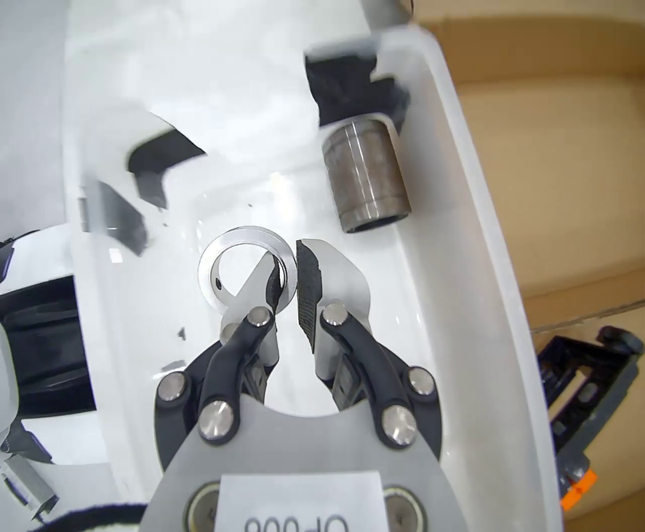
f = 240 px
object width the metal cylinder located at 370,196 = 4.7 cm
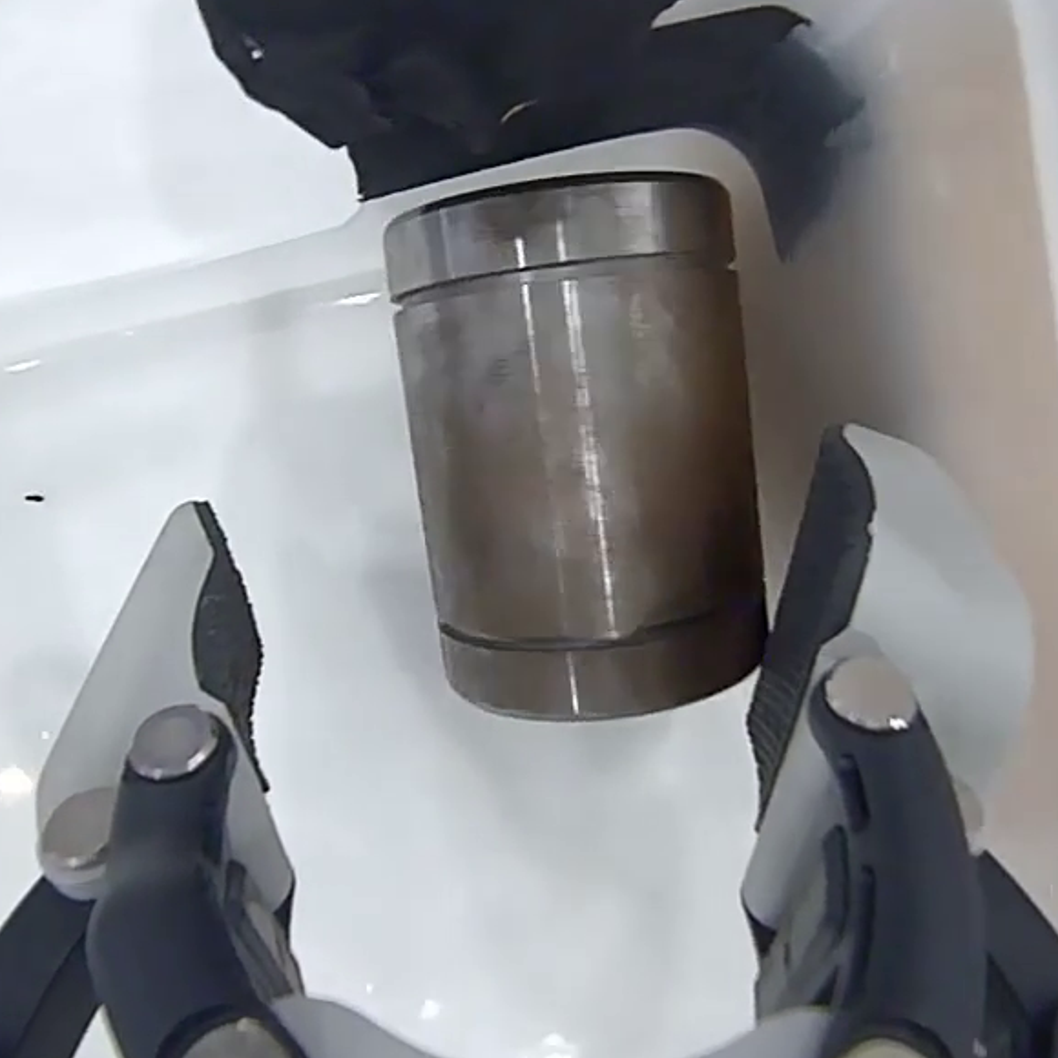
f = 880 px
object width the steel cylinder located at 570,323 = 4.6 cm
